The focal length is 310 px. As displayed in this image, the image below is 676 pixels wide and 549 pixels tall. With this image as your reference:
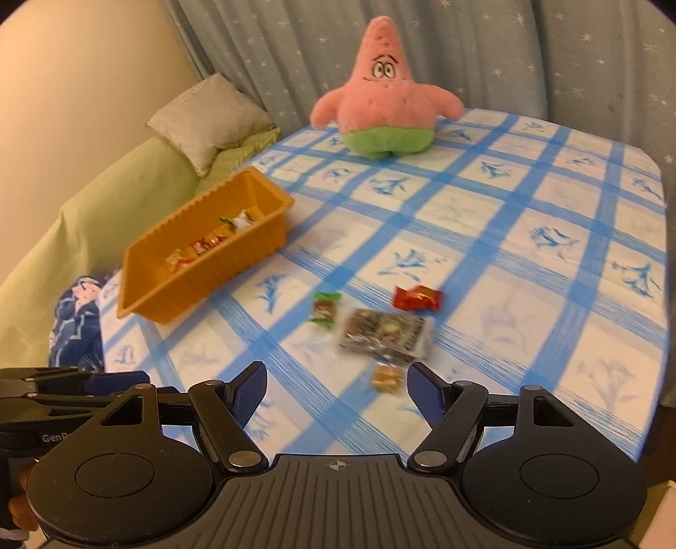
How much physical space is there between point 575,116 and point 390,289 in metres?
0.618

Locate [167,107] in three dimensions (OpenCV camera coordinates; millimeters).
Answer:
(-765, -839, 1100)

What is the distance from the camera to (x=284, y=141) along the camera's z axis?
731 millimetres

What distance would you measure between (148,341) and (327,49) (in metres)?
0.946

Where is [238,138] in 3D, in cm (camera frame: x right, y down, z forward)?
(-42.4, -66.4, 120.1)

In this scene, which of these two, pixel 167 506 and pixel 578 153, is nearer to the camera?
pixel 167 506

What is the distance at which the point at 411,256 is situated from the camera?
1.132ft

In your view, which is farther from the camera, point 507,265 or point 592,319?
point 507,265

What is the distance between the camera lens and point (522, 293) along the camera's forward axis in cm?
26.6

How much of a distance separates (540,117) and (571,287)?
0.483 m

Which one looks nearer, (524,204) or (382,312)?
(382,312)

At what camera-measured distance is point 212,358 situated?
33.4 cm

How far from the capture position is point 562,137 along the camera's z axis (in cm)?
42.5

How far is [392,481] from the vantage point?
0.052 m

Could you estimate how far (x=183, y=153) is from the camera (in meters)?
1.152

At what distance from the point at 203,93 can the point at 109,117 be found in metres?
0.542

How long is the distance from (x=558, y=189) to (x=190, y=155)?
1.289 metres

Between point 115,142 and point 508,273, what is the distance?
67.92 inches

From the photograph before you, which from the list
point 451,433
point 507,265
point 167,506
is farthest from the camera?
point 507,265

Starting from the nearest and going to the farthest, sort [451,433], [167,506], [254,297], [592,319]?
[167,506] → [451,433] → [592,319] → [254,297]

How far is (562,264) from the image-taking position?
26.7 centimetres

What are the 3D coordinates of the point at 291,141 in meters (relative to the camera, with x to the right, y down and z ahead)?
(-0.112, -0.373, 0.716)

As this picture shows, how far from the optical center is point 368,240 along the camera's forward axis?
38.3 centimetres
